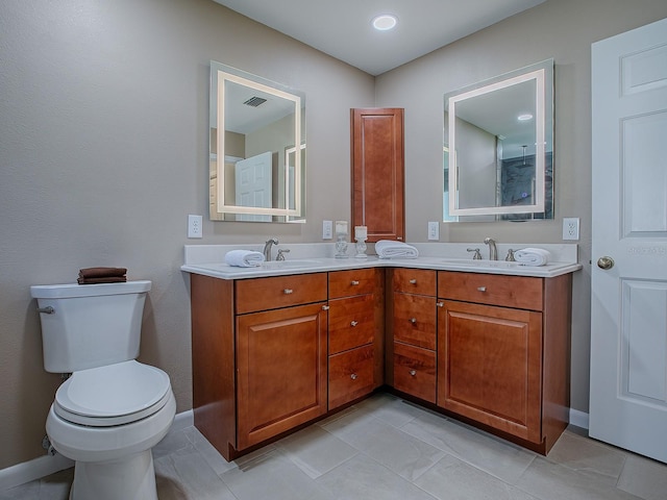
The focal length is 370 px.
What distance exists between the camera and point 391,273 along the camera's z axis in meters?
2.28

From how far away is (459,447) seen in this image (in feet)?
5.86

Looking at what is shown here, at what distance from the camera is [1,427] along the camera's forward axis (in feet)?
4.90

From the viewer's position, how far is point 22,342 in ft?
5.01

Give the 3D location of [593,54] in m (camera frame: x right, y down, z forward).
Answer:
(1.31, -0.99, 1.85)

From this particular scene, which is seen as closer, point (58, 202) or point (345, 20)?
point (58, 202)

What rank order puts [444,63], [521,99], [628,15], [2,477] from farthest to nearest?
1. [444,63]
2. [521,99]
3. [628,15]
4. [2,477]

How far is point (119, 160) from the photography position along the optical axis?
175 centimetres

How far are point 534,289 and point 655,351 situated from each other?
632mm

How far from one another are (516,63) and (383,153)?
3.33 feet

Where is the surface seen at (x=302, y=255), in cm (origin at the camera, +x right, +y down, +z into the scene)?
(-21, 4, 248)

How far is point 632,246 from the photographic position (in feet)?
5.70

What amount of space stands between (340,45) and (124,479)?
8.73 ft

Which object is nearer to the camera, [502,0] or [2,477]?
[2,477]

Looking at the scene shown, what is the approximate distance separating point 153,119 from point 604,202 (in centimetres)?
231

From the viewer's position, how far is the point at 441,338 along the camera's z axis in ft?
6.61

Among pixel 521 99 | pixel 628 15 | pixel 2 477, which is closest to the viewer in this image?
pixel 2 477

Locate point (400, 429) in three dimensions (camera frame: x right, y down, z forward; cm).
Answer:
(36, 96, 196)

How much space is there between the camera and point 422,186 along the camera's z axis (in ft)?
8.85

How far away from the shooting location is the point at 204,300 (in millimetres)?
1828

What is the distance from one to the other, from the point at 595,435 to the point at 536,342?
65 centimetres

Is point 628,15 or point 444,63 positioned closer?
point 628,15

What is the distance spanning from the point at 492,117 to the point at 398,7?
2.83 feet
